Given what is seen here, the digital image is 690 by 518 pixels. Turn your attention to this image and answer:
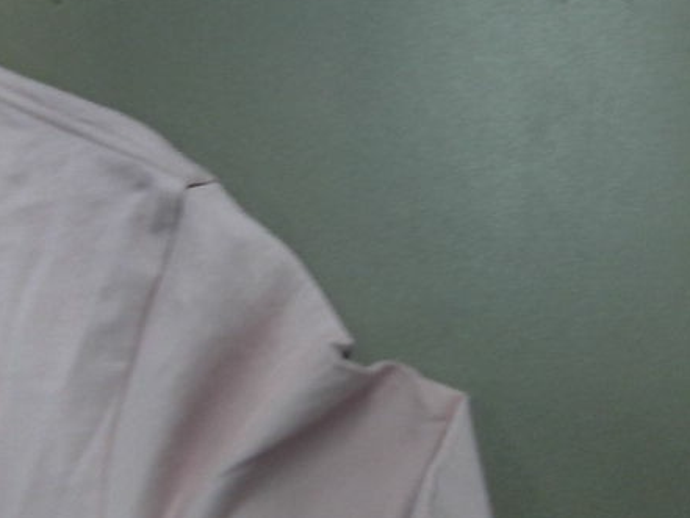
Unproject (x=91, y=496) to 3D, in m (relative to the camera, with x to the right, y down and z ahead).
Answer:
(-0.067, 0.063, 0.194)

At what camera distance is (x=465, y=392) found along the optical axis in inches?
8.02

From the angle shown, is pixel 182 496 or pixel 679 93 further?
pixel 679 93

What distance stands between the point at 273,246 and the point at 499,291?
0.221ft

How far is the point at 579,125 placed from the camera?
0.220m

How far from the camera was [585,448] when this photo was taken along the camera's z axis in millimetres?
198

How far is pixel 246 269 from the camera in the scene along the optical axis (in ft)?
0.697

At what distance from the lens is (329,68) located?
230 millimetres

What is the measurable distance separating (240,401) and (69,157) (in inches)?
3.71

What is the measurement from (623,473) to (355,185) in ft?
0.361

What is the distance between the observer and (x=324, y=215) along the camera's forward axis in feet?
0.717

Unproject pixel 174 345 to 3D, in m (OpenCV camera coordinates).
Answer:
(-0.048, 0.024, 0.203)

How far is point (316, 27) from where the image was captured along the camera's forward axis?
0.234 m

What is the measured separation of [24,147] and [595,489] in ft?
0.645

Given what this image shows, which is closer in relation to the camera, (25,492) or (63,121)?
(25,492)

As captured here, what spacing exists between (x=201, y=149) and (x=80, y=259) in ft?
0.161

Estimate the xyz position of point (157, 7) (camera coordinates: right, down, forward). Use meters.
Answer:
(-0.062, -0.084, 0.239)

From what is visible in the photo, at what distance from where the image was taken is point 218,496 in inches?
7.52

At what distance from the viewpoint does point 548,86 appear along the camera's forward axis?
0.734 feet

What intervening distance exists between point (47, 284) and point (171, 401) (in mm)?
55

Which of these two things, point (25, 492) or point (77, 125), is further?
point (77, 125)
